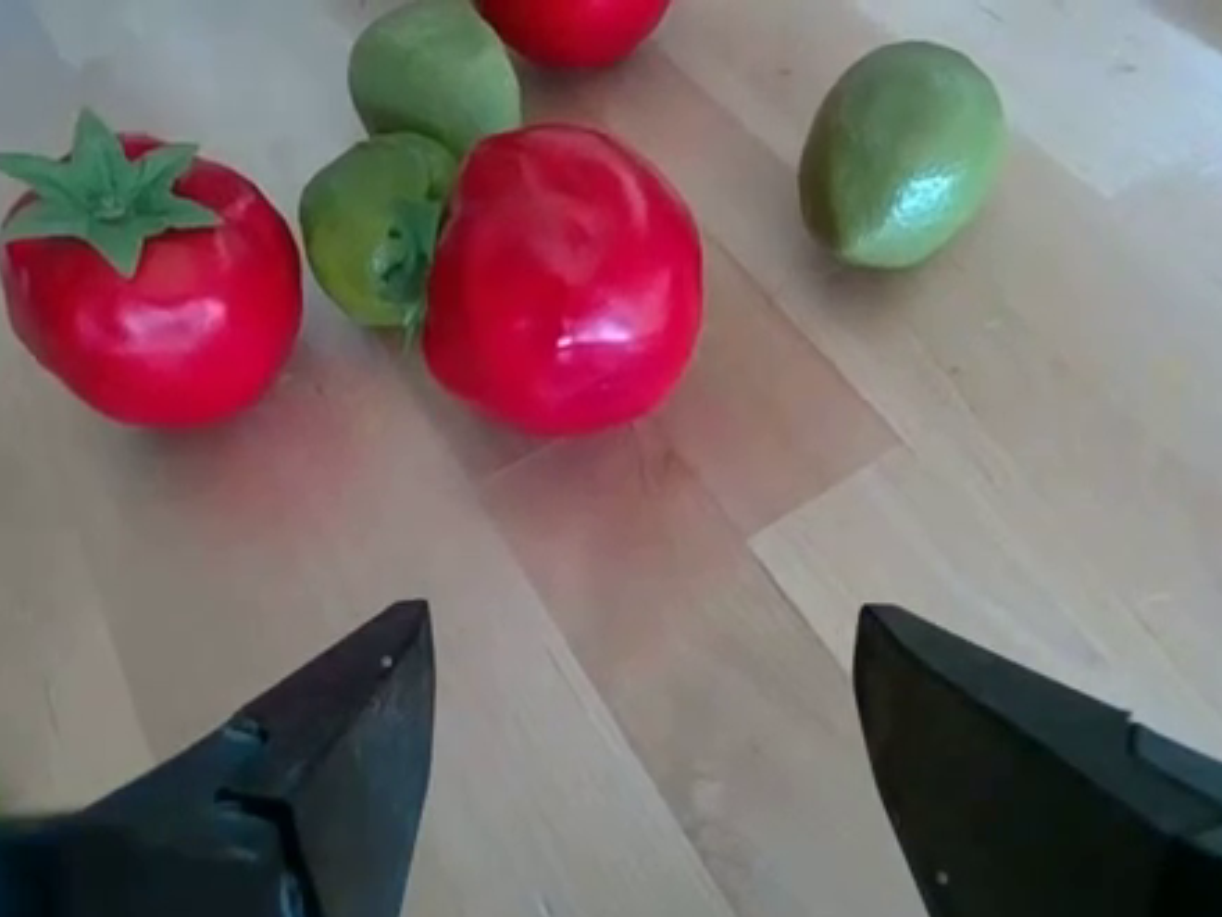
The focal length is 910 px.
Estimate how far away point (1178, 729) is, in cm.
18.1
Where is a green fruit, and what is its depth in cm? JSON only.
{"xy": [898, 165], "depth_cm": 21.6}
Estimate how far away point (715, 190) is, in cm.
26.4
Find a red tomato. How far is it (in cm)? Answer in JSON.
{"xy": [565, 279], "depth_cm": 18.5}
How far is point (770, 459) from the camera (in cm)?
22.0
